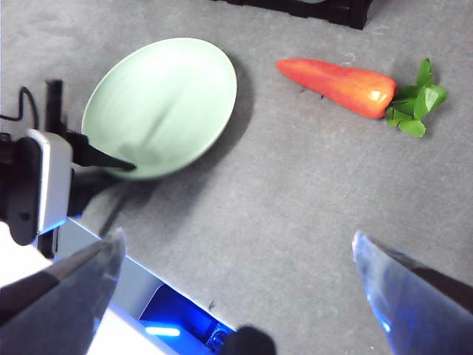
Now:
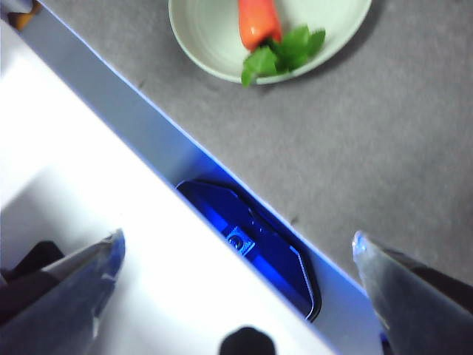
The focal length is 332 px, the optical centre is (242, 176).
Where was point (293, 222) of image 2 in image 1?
[210, 308]
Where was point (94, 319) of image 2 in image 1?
on the gripper
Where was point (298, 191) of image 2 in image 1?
[211, 275]
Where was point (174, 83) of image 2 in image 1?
[96, 203]
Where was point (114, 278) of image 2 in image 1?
on the gripper
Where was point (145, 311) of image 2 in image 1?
out of view
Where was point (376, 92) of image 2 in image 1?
[258, 175]
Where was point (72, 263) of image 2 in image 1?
on the gripper
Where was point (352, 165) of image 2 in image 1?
[251, 241]
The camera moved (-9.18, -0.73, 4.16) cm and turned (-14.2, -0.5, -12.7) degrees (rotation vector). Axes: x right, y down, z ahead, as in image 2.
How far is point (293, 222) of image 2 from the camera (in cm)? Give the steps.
Same point in image 1: (210, 308)
Lens distortion: small
With the camera's turn undone = (210, 308) rotated by (14.2, 0.5, 12.7) degrees = (197, 211)
Disparity in x = 197 - 293 = -96 px
Pixels from centre = 197 - 242 = -45 px
Depth = (focal length × move right - pixels from centre × move ahead) / disparity = (332 × (-9.18) - (-45) × 4.16) / (-96) = (-3047.76 - (-187.2)) / (-96) = -2860.56 / (-96) = 29.8 cm
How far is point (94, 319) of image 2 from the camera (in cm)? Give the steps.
Same point in image 1: it moves with the camera, so can't triangulate
Estimated depth ≈ 10.7 cm
